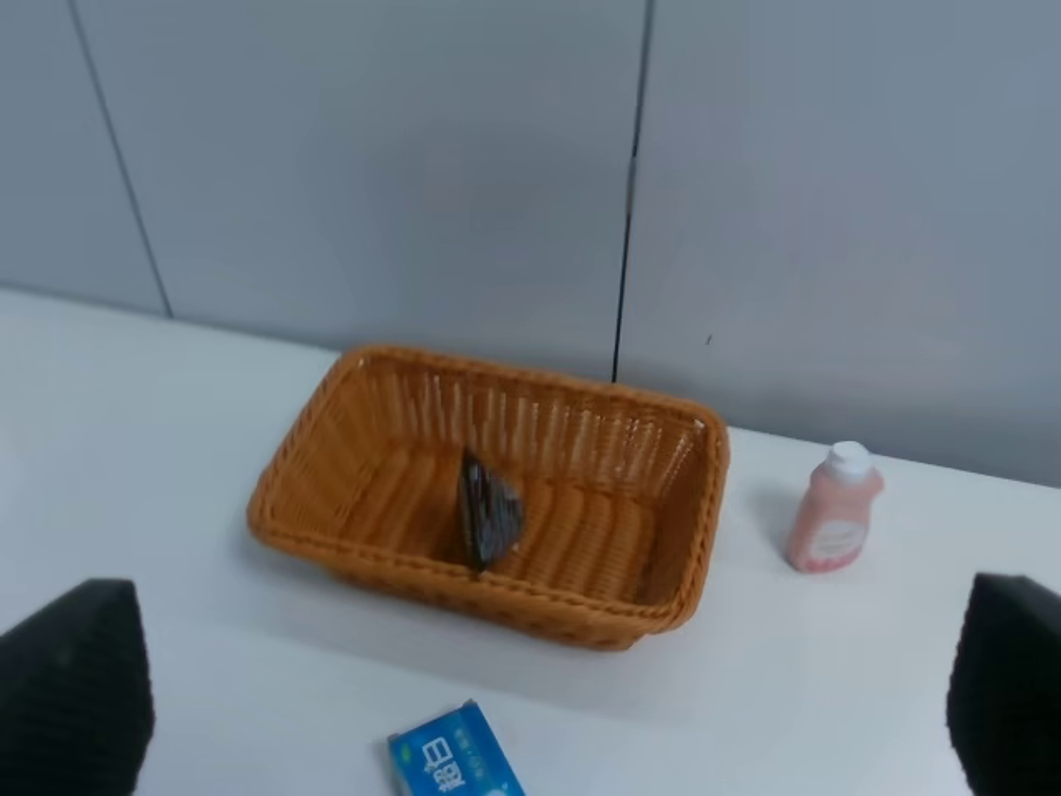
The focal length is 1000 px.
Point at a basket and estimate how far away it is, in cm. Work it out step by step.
Position in the image: (358, 558)
Edges: (278, 449), (713, 540)
Size in the image = √((713 − 278)² + (540 − 449)²) = 444 px
Real size ≈ 29.5 cm
Distance from the camera = focal length × real size ÷ size in the image = 1000 × 29.5 ÷ 444 = 66.4 cm
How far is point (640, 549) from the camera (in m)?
0.705
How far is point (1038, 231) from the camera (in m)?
0.646
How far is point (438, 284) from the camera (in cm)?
80.3
